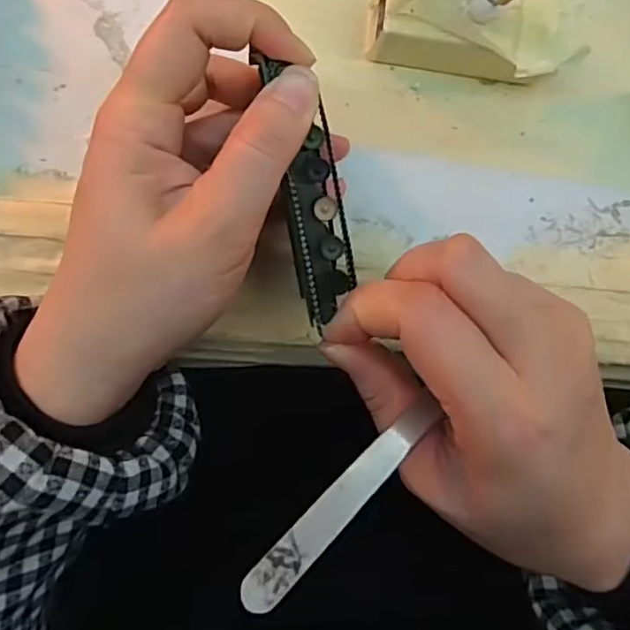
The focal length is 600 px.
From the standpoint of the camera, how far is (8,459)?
17.5cm

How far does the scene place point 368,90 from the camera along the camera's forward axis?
247mm

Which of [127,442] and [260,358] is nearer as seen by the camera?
[127,442]

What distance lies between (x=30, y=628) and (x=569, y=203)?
0.896 feet

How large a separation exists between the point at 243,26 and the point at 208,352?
0.134 m

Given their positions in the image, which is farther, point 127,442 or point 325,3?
point 325,3

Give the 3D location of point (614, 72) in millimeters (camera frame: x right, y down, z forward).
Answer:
(139, -113, 257)

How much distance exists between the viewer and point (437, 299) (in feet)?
0.580

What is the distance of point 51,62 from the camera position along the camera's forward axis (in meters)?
0.235

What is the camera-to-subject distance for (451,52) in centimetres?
22.4

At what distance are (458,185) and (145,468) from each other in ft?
0.537

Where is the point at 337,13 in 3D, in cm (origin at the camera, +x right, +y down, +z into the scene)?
(1.0, -13.4, 24.5)

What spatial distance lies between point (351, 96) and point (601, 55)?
0.120 m

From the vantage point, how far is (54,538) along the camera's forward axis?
232 millimetres

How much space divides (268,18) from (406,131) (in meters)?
0.096

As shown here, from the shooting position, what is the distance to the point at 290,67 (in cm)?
17.8

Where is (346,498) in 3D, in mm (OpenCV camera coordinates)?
(9, 49, 178)

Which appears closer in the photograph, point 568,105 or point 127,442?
point 127,442

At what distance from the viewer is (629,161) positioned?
0.865 feet

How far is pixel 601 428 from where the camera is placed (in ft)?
0.660

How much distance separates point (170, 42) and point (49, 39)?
0.100 meters
